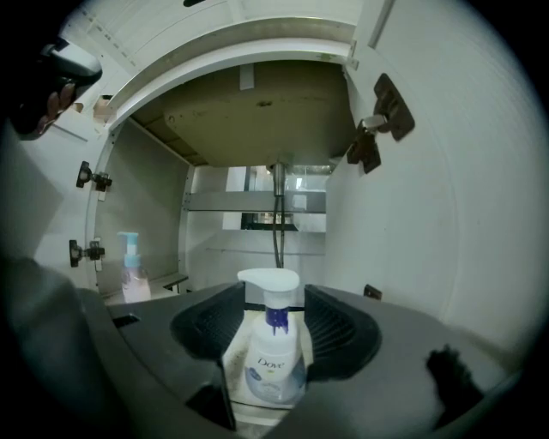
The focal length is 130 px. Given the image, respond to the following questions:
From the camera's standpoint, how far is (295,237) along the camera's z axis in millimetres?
518

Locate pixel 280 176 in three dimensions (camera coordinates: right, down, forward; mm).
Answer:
(7, -111, 322)

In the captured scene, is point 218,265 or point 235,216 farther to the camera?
point 235,216

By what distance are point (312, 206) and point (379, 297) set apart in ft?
1.354

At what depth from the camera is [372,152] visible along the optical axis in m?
0.103

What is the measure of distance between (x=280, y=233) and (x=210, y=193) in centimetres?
35.4

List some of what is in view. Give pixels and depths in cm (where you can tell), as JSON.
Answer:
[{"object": "white Dove pump bottle", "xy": [273, 354]}, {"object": "drain pipe", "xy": [275, 214], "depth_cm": 47.4}]

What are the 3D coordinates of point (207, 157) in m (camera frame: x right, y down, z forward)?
(-0.218, -0.194, 0.350)

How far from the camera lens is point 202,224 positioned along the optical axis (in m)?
0.554

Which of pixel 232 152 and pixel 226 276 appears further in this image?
pixel 226 276

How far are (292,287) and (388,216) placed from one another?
102mm

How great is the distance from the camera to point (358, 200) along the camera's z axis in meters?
0.150

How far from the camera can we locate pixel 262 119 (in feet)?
0.710

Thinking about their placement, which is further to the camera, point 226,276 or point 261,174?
point 261,174

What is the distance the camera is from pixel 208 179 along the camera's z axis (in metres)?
0.567

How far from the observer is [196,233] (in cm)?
55.3

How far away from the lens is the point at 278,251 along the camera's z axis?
504 mm

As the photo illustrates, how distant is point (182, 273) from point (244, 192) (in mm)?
477
